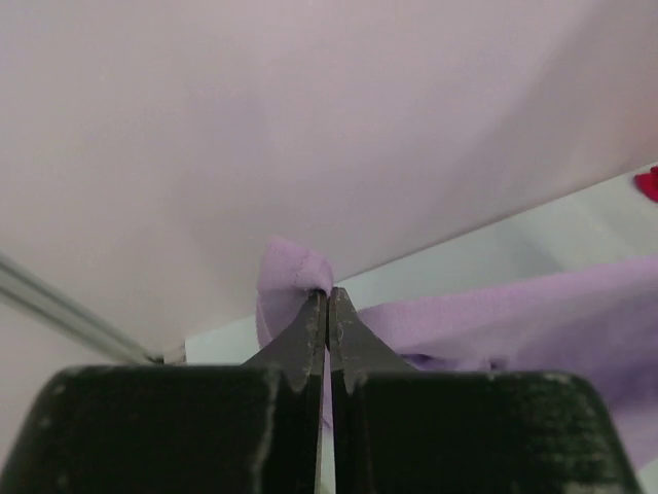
[request] depth from camera for the point at (256, 180)
Roughly is fine. Reply in plain English.
[reply] It's about 442mm away.
[request] Is the point at (67, 169) further away from the camera than the point at (304, 186)? (yes/no)
[reply] no
[request] From where this photo was taken, how far away is the point at (476, 250)? Roughly is fine. Reply in plain English.
[reply] I'd estimate 673mm.
[request] Is the camera more than 420mm away from the point at (539, 235)? (yes/no)
[reply] yes
[request] Could you estimate how much farther the point at (445, 240) is from the camera than the point at (130, 140)? Roughly is fine. Reply in plain English.
[reply] The point at (445, 240) sits 320mm further back.
[request] Please determine how far apart the point at (130, 140) and the point at (256, 180) are. Roughly is fine. Reply in plain English.
[reply] Close to 130mm.
